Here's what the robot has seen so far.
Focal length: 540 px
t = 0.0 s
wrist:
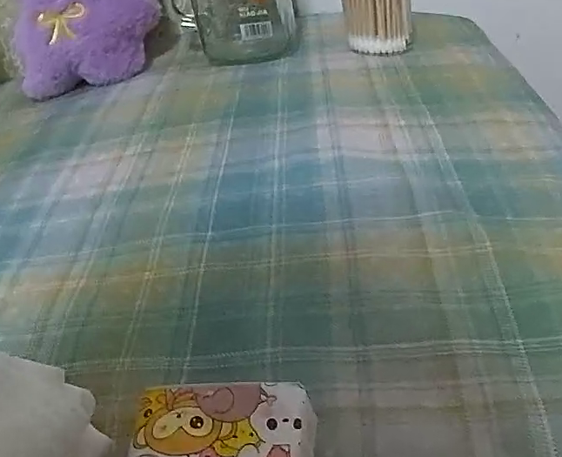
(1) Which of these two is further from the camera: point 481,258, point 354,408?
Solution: point 481,258
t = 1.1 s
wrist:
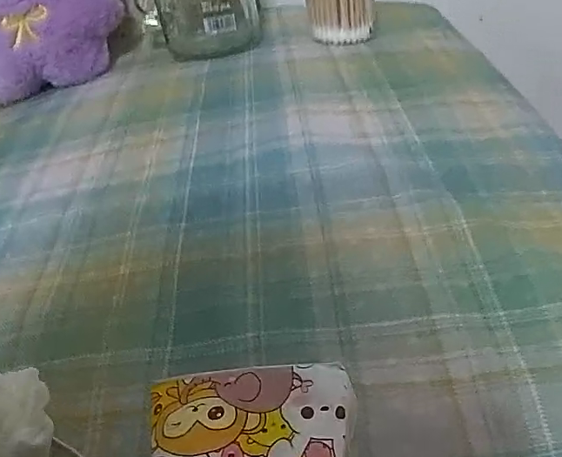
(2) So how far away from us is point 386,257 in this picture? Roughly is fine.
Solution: ~21 centimeters
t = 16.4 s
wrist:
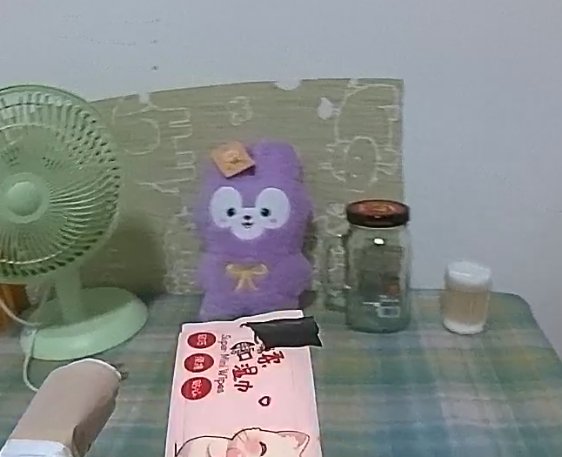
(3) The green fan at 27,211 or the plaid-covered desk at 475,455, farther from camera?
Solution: the green fan
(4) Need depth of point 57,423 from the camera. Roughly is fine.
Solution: ~13 centimeters
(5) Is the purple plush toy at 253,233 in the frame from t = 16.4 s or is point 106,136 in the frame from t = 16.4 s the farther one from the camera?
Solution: the purple plush toy at 253,233 in the frame from t = 16.4 s
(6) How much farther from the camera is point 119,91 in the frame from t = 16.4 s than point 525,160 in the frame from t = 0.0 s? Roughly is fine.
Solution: 39 centimeters
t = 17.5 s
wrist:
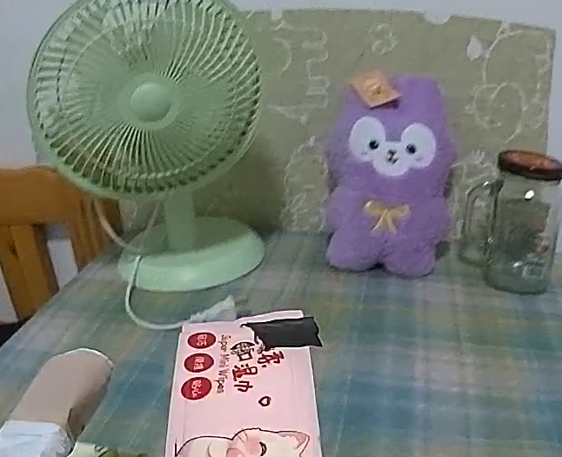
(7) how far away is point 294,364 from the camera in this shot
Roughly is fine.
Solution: ~14 centimeters
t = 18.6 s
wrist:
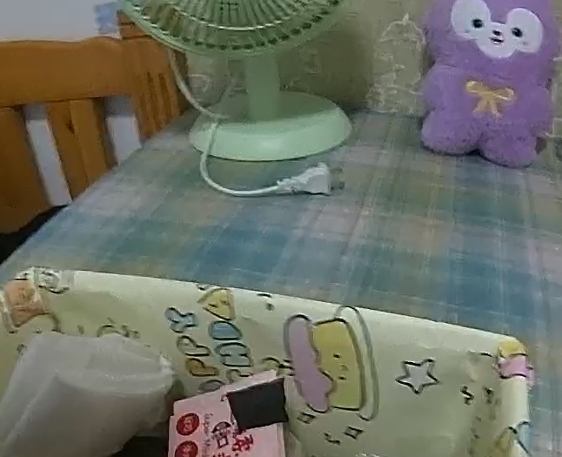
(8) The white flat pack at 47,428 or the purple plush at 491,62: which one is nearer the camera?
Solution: the white flat pack
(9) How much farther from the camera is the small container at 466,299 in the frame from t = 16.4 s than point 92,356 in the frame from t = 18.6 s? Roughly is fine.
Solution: 43 centimeters
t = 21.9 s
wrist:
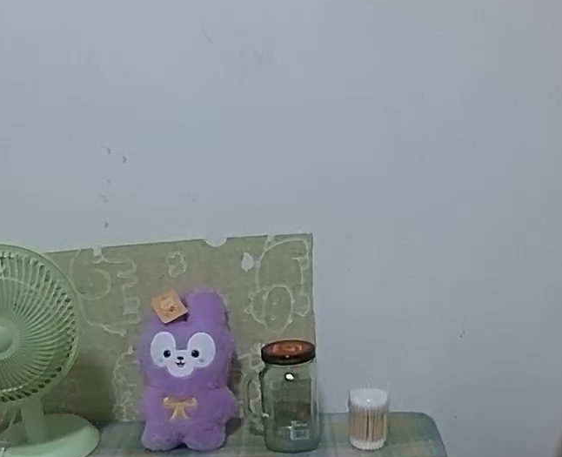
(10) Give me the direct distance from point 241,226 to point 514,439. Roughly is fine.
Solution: ~57 centimeters
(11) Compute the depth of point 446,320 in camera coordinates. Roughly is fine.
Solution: ~78 centimeters
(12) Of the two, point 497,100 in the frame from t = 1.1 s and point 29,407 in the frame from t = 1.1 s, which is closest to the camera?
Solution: point 29,407 in the frame from t = 1.1 s
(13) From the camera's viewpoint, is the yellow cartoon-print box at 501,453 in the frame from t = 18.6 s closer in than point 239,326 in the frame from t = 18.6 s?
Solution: yes
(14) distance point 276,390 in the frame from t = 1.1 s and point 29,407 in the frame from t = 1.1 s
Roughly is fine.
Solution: ~6 centimeters
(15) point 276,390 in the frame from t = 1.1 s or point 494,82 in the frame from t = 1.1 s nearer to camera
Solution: point 276,390 in the frame from t = 1.1 s
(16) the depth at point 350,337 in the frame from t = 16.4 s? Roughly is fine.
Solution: ~59 centimeters
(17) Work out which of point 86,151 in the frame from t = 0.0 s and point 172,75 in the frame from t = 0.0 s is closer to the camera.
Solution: point 86,151 in the frame from t = 0.0 s
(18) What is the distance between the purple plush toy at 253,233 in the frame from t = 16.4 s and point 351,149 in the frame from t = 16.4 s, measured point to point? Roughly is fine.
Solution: ~17 centimeters
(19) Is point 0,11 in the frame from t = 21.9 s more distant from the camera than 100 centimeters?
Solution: no
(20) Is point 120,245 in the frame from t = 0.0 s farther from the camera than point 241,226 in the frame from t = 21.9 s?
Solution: no
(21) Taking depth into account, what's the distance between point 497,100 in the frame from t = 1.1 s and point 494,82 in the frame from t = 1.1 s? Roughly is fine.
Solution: ~3 centimeters
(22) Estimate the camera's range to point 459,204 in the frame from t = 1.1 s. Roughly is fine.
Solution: ~23 centimeters
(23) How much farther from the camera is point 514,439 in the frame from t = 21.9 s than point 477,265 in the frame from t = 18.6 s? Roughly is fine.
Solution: 43 centimeters
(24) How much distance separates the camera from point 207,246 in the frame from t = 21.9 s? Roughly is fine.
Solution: ~77 centimeters
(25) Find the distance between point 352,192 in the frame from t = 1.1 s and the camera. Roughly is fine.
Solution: ~25 centimeters
